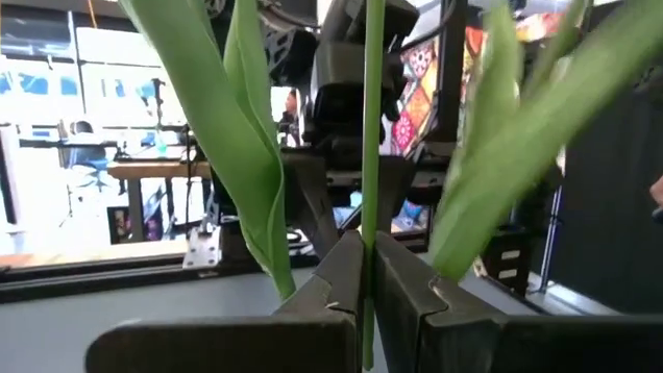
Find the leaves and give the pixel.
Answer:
(244, 155)

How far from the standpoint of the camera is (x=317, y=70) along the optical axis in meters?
0.215

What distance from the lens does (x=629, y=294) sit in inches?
71.82

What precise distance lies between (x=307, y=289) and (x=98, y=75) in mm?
4409

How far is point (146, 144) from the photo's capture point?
3.558m

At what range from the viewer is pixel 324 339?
3.4 cm

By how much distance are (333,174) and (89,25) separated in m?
4.441

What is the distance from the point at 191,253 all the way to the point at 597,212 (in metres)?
2.270

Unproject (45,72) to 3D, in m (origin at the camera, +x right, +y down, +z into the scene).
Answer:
(-2.866, -1.143, 3.391)

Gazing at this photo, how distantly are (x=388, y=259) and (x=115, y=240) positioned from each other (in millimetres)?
2548

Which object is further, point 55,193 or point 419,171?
point 55,193

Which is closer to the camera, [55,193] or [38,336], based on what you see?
[38,336]

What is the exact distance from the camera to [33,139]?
331.1 centimetres

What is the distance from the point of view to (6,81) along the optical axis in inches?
129.59

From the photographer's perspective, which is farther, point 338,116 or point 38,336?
point 38,336

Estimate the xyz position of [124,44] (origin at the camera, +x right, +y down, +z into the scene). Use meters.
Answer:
(-2.209, -1.519, 3.607)

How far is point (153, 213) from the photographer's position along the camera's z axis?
2.245m

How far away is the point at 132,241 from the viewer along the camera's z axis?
5.404 ft
